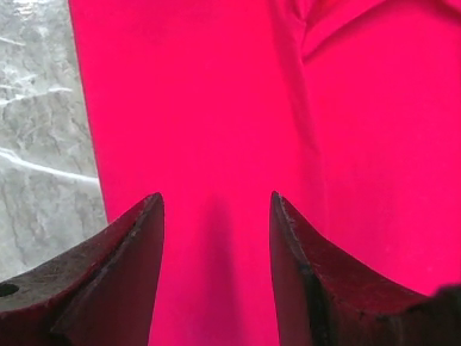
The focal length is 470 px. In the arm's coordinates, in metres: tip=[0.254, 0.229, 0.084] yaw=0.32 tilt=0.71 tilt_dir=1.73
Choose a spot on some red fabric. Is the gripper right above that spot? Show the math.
Red fabric: pixel (366, 42)
Going straight down, the gripper lands at: (200, 161)
Error right in the image ≈ 0.076 m
Error up in the image ≈ 0.055 m
Image right, in the arm's axes = (cos(yaw), sin(yaw)) = (cos(0.32), sin(0.32)) = (0.949, 0.315)
Image up, in the arm's axes = (-sin(yaw), cos(yaw)) = (-0.315, 0.949)
Move = error right · image right + error up · image up = 0.076 · (0.949, 0.315) + 0.055 · (-0.315, 0.949) = (0.055, 0.076) m
New position = tip + move = (0.254, 0.229) + (0.055, 0.076) = (0.309, 0.305) m
Length of the move = √(0.055² + 0.076²) = 0.094 m
Lined up (within 0.02 m)? 0.094 ≥ 0.02, so no
